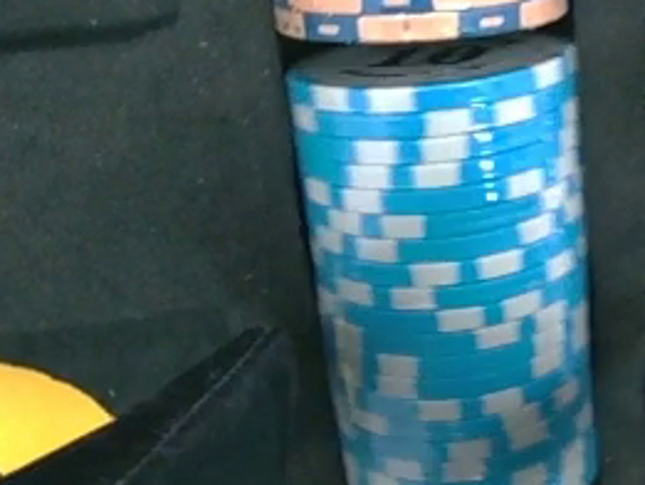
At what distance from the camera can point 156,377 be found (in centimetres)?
17.8

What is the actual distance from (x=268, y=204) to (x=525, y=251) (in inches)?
1.46

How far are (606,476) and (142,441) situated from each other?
0.094 metres

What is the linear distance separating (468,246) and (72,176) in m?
0.055

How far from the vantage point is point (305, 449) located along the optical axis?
16.9 centimetres

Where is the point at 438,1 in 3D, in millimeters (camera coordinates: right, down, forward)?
(14, -29, 127)

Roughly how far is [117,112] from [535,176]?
57 mm

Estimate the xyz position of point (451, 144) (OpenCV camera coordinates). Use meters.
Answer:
(0.016, -0.012, 0.133)

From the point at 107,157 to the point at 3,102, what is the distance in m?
0.015

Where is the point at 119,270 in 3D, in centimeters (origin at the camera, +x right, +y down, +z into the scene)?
(-2.7, 0.4, 15.7)

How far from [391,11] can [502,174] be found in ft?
0.083

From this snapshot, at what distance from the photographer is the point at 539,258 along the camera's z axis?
0.465 ft

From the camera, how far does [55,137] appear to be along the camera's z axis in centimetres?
15.1

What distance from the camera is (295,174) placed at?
153mm

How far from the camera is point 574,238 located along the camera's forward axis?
14.7cm

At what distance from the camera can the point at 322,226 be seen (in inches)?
5.76

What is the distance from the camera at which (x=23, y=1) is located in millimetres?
156

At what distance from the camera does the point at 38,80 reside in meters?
0.148
